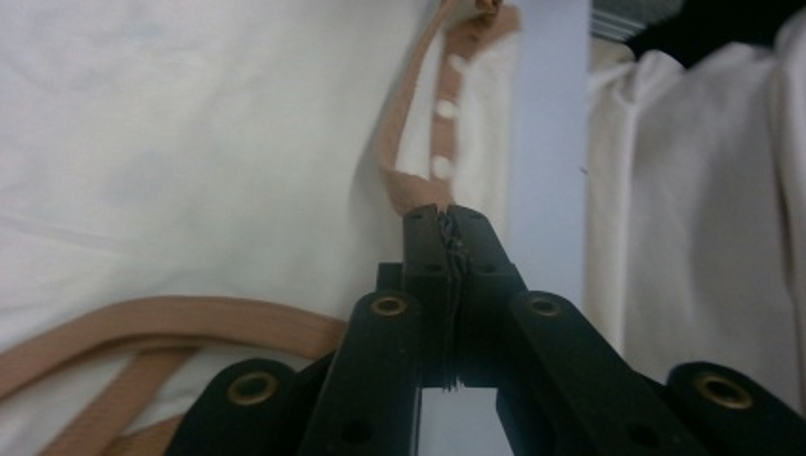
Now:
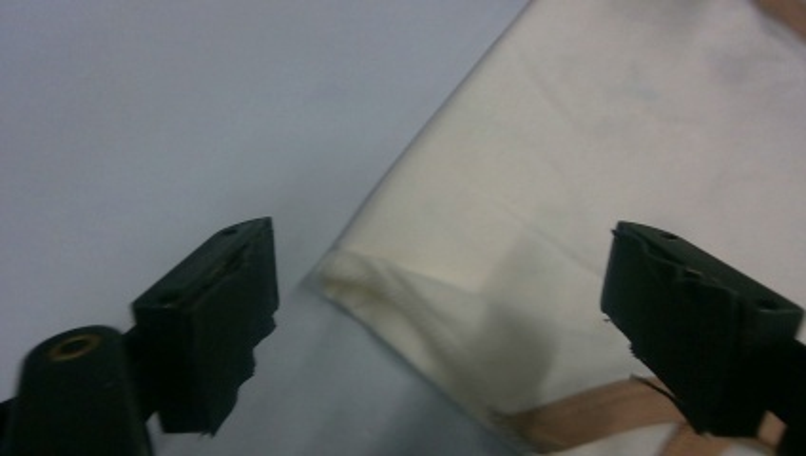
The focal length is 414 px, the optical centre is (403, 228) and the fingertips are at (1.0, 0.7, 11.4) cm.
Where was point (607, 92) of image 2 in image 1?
[95, 38]
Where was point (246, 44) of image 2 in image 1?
out of view
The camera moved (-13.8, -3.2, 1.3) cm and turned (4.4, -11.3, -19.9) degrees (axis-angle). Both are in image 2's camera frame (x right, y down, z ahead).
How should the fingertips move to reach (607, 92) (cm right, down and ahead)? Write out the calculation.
Match in image 1: (95, 38)
Lens distortion: small
With the camera's turn undone = (95, 38) rotated by (-4.4, 11.3, 19.9) degrees = (278, 24)
Shift in x = 278 − 607 = -329 px
Pixels from centre = 278 − 403 = -125 px
Depth = (focal length × move right − pixels from centre × move ahead) / shift = (414 × (-13.8) − (-125) × 1.3) / (-329) = (-5713.2 − (-162.5)) / (-329) = -5550.7 / (-329) = 16.9 cm
Right of the camera = (x − centre x) × depth / focal length = (607 − 403) × 16.9 / 414 = 8.3 cm
Down from the camera = (y − centre y) × depth / focal length = (92 − 228) × 16.9 / 414 = -5.6 cm
From the fingertips = (right, down, depth) − fingertips = (8.3, -5.6, 16.9) − (1.0, 0.7, 11.4) = (7.3, -6.3, 5.5) cm
Between the fingers? no
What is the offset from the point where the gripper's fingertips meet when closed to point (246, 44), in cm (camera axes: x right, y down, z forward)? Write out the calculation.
Match in image 1: out of view, so can't triangulate
Estimated depth ≈ 17.1 cm
Right of the camera = (x − centre x) × depth / focal length = (246 − 403) × 17.1 / 414 = -6.5 cm
Down from the camera = (y − centre y) × depth / focal length = (44 − 228) × 17.1 / 414 = -7.6 cm
From the fingertips = (right, down, depth) − fingertips = (-6.5, -7.6, 17.1) − (1.0, 0.7, 11.4) = (-7.5, -8.3, 5.7) cm
Between the fingers? no
